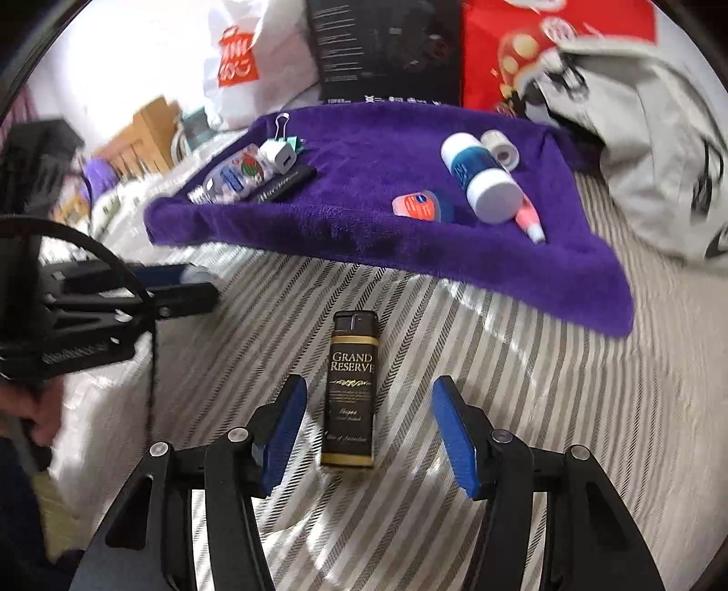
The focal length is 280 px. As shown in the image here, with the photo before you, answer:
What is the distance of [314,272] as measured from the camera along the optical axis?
169 millimetres

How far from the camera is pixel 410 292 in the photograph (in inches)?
6.02

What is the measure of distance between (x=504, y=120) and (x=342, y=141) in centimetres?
17.3

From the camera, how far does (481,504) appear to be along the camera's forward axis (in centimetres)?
9.0

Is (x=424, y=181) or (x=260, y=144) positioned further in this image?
(x=260, y=144)

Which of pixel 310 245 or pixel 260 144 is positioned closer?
pixel 310 245

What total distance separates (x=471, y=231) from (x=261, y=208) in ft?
0.399

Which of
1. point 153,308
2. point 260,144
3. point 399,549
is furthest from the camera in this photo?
point 260,144

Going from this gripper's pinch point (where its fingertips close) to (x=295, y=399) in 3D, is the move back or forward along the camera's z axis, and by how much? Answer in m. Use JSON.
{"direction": "back", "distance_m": 0.029}

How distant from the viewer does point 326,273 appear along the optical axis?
6.61 inches

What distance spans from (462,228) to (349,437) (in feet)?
0.347

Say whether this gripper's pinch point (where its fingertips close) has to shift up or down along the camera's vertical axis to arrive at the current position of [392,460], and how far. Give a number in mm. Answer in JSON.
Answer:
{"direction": "down", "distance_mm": 28}

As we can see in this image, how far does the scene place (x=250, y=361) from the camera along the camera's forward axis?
14.1 cm

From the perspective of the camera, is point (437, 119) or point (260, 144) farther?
point (260, 144)

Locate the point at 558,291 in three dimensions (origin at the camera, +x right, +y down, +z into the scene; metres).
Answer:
(0.095, -0.009, 0.118)

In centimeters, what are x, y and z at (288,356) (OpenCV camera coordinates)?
(-4.2, 2.4, 14.0)

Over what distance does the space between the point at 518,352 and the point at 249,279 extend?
16.8cm

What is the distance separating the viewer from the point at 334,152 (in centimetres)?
24.7

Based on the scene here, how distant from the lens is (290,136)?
285 mm

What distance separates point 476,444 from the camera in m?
0.072

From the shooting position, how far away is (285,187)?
20.5 cm

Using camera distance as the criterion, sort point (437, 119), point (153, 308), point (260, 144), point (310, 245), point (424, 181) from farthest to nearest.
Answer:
point (260, 144)
point (437, 119)
point (424, 181)
point (310, 245)
point (153, 308)

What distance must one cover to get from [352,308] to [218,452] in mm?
103

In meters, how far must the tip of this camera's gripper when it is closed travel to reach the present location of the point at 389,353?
0.018

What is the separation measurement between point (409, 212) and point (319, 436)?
0.424 feet

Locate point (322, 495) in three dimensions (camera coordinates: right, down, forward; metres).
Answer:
(-0.021, 0.080, 0.101)

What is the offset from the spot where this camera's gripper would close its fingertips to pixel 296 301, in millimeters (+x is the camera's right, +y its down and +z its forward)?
(-44, -42, 30)
